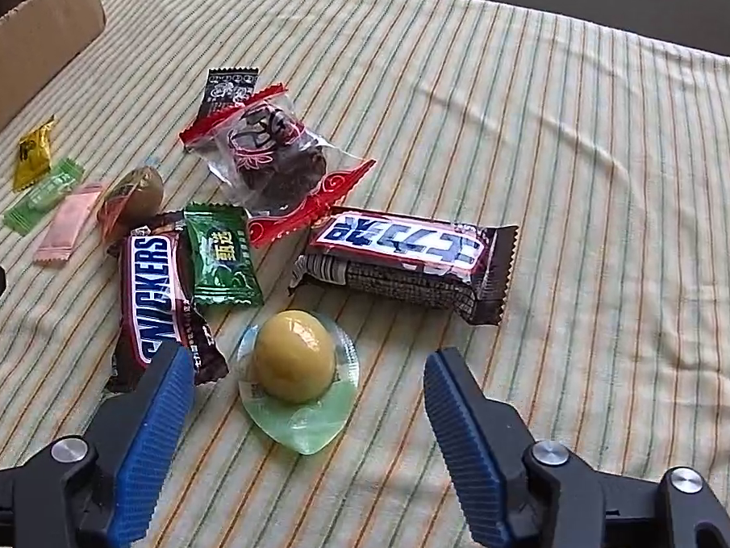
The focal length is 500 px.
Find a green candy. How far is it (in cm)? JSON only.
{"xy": [218, 229], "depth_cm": 19.5}
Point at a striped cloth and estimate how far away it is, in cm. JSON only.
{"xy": [728, 298], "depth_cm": 14.5}
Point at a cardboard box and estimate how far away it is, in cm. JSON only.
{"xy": [20, 21], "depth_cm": 25.5}
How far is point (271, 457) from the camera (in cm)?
14.4
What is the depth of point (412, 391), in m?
0.152
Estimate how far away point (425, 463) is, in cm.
13.6
